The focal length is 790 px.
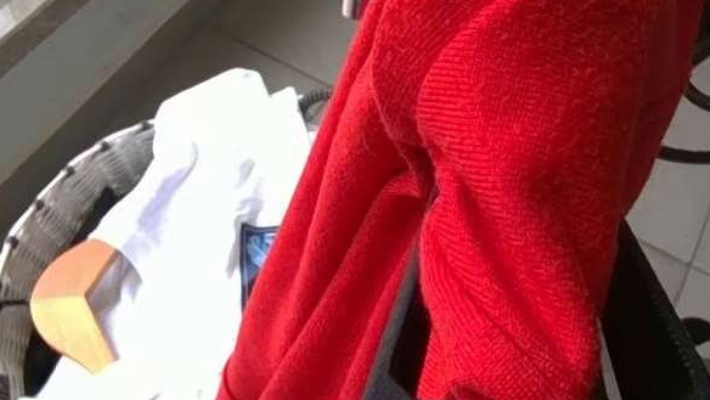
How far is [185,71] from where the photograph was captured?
1.22 metres

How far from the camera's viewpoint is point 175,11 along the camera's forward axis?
1193 millimetres

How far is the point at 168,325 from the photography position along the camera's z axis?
67.3 cm

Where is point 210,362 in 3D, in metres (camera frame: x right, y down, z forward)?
(-0.113, 0.130, 0.650)

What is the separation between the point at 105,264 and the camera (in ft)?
2.27

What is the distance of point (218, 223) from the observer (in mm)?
709

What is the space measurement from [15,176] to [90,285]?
432mm

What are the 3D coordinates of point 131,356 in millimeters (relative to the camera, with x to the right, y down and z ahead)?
(-177, 126, 662)

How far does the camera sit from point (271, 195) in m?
0.73

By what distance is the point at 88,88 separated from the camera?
109.1 centimetres

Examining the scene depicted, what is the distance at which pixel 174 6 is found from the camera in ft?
3.87

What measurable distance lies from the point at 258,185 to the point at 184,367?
6.88 inches

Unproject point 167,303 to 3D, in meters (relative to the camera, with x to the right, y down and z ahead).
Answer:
(-0.154, 0.086, 0.685)

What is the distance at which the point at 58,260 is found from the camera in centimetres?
69.6
